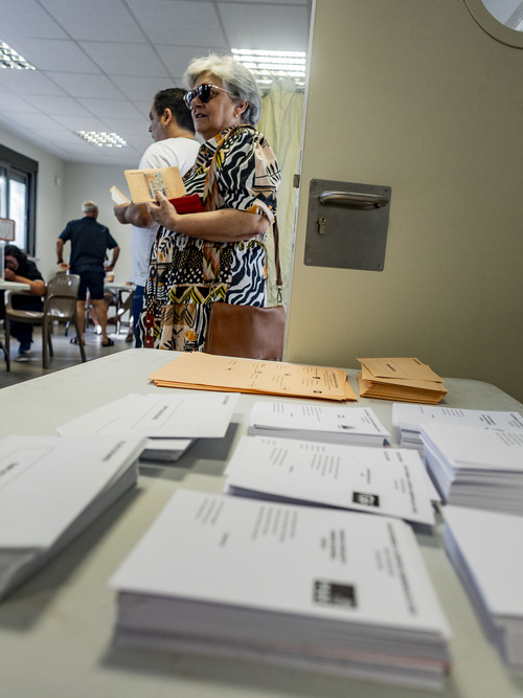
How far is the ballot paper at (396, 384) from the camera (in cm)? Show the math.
Endpoints: (358, 382), (446, 388)
Real span ~ 17.9 cm
Apparent span = sqrt((446 - 358)**2 + (388 - 382)**2) = 88 px
Focal length ~ 490 px
Depth = focal length * real span / apparent span = 490 * 17.9 / 88 = 99.7 cm
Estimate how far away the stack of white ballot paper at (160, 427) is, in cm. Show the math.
Endpoints: (57, 429), (228, 429)
Real span ~ 23.5 cm
Apparent span = 228 - 57 = 171 px
Depth = focal length * real span / apparent span = 490 * 23.5 / 171 = 67.3 cm
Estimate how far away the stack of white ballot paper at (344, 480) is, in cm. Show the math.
Endpoints: (231, 456), (436, 492)
Real span ~ 22.1 cm
Apparent span = sqrt((436 - 231)**2 + (492 - 456)**2) = 208 px
Depth = focal length * real span / apparent span = 490 * 22.1 / 208 = 52.1 cm
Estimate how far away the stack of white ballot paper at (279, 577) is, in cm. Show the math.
Endpoints: (110, 579), (448, 630)
Real span ~ 21.1 cm
Apparent span = sqrt((448 - 110)**2 + (630 - 579)**2) = 342 px
Depth = focal length * real span / apparent span = 490 * 21.1 / 342 = 30.2 cm
